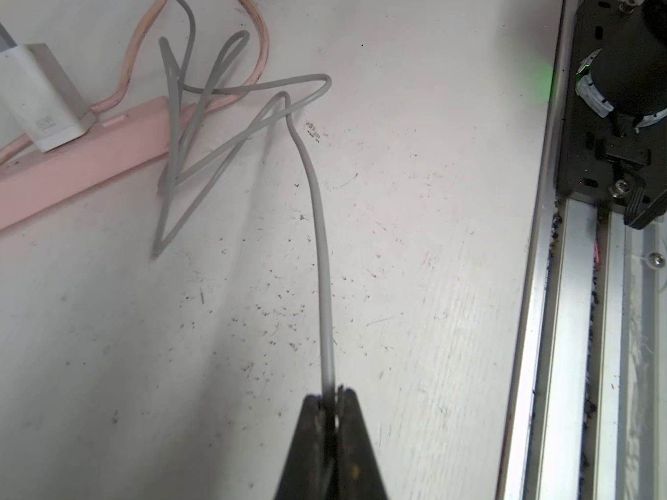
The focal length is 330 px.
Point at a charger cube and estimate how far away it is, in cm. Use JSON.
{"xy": [33, 93], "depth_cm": 20.7}
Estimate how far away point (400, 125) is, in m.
0.271
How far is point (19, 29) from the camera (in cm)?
31.6
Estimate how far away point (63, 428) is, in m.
0.201
